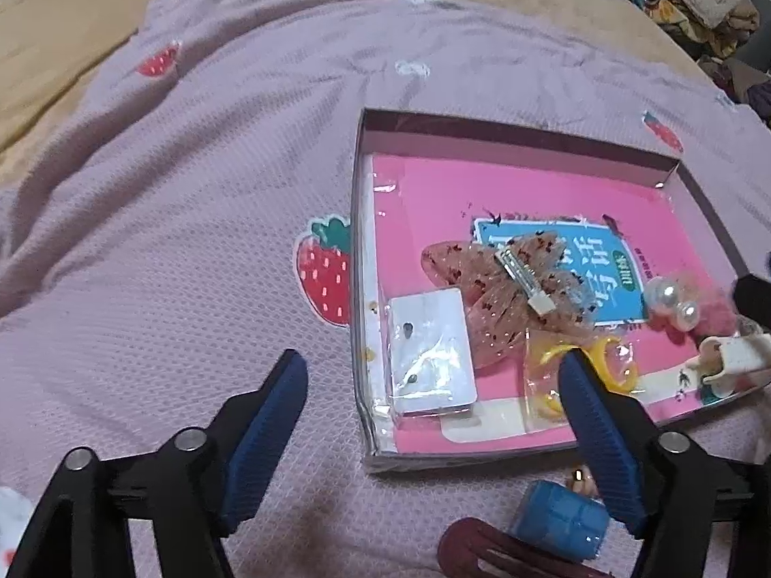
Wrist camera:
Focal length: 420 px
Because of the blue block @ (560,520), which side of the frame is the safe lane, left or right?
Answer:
Left.
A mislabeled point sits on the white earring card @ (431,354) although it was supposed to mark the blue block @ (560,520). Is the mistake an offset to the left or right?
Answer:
Left.
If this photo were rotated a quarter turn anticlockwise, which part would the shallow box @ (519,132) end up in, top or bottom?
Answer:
Top.
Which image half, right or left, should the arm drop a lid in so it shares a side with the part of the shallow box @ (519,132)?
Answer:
Right.
